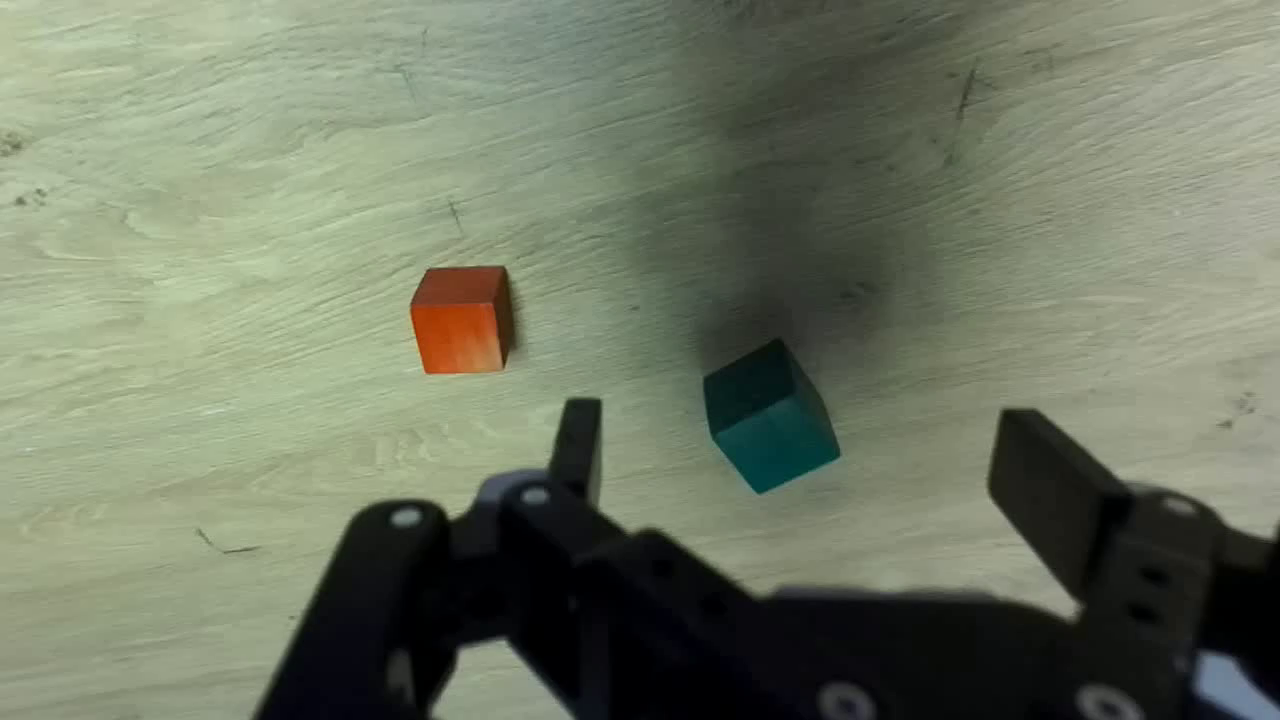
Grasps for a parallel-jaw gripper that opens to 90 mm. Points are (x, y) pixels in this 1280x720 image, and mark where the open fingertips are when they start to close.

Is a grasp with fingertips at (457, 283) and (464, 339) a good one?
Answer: No

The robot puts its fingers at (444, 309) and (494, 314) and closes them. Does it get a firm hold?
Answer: No

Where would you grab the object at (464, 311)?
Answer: [[406, 313], [531, 310]]

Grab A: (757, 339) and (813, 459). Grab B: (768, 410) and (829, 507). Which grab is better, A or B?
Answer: A

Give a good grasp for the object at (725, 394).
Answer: [[708, 441], [831, 382]]

